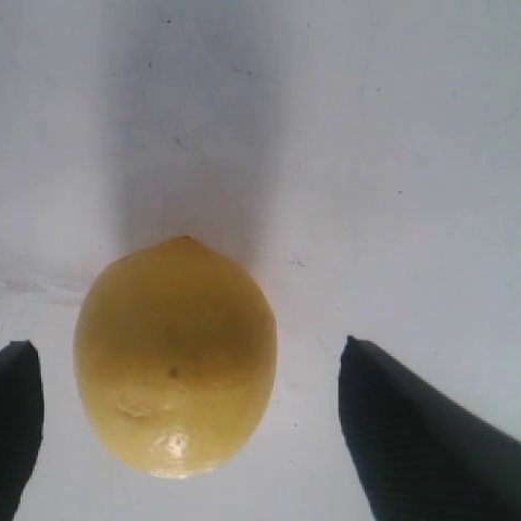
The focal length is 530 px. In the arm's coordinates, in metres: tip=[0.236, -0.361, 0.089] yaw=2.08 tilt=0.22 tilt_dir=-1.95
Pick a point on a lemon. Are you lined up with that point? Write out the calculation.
Lemon: at (177, 337)
Going straight down, the gripper lands at: (192, 374)
Offset right in the image: about -0.004 m
Offset up in the image: about 0.007 m
Image right, in the arm's axes = (cos(yaw), sin(yaw)) = (cos(2.08), sin(2.08)) = (-0.487, 0.873)
Image up, in the arm's axes = (-sin(yaw), cos(yaw)) = (-0.873, -0.487)
Move = offset right * image right + offset up * image up = -0.004 * (-0.487, 0.873) + 0.007 * (-0.873, -0.487) = (-0.004, -0.007) m
New position = tip + move = (0.236, -0.361) + (-0.004, -0.007) = (0.232, -0.368) m
Distance to move = sqrt((-0.004)^2 + (-0.007)^2) = 0.008 m
Lined up (within 0.02 m)? 0.008 < 0.02, so yes
